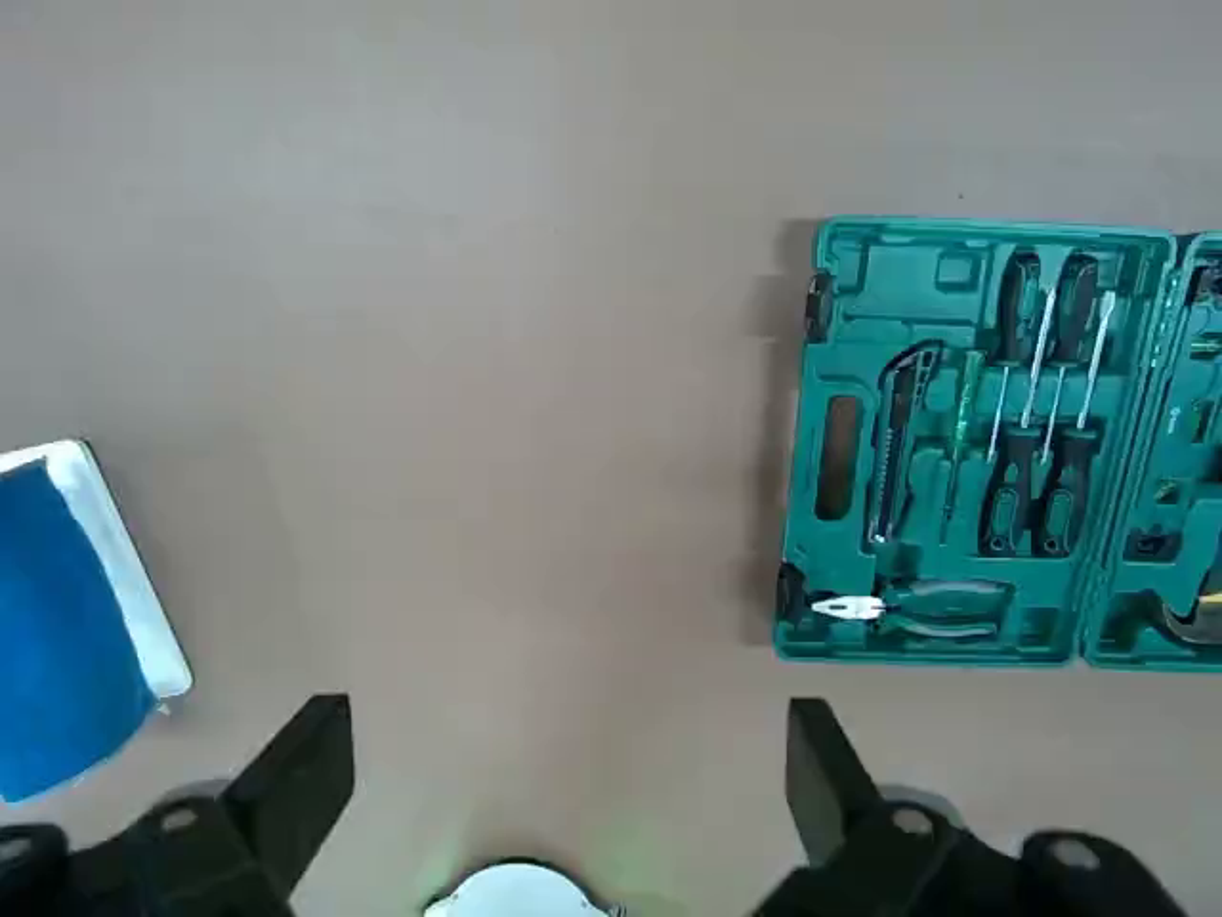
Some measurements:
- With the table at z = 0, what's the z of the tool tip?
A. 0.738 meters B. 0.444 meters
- B. 0.444 meters
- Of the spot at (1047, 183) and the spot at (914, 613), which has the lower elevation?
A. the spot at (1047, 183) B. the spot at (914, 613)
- A. the spot at (1047, 183)
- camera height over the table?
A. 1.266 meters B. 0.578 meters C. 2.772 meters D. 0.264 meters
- B. 0.578 meters
